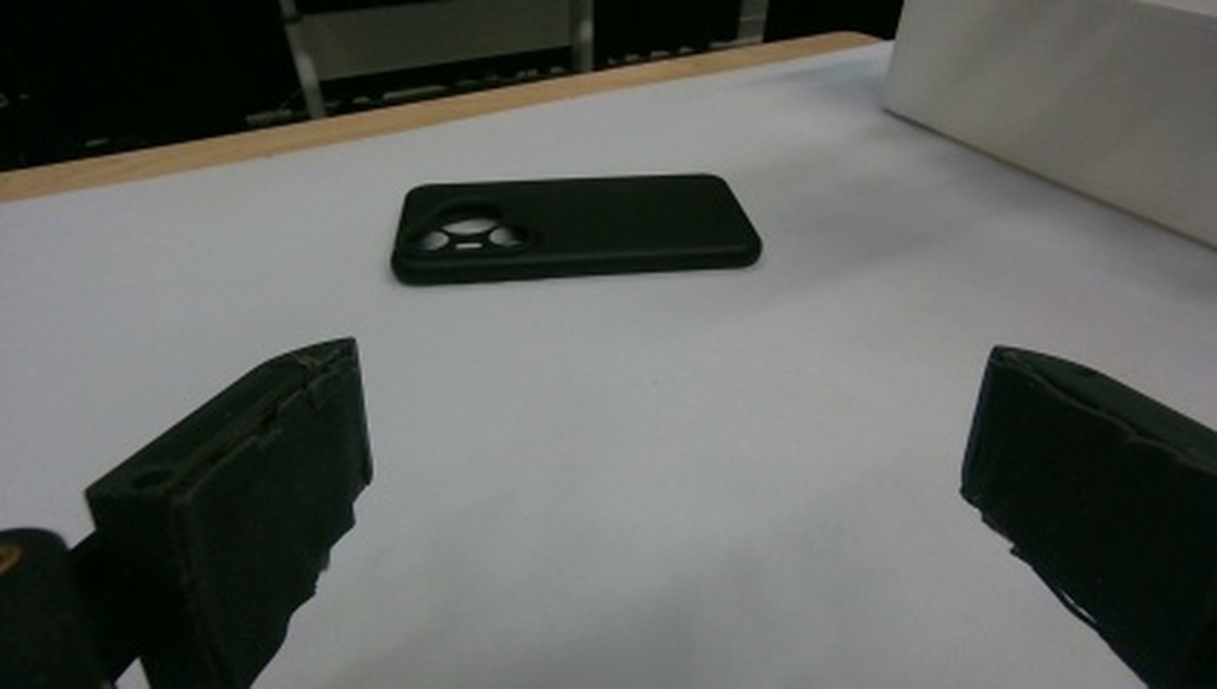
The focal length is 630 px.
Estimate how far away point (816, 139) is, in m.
0.40
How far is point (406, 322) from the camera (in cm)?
24.9
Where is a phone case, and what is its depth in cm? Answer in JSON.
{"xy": [538, 228], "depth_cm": 28.5}
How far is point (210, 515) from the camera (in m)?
0.06
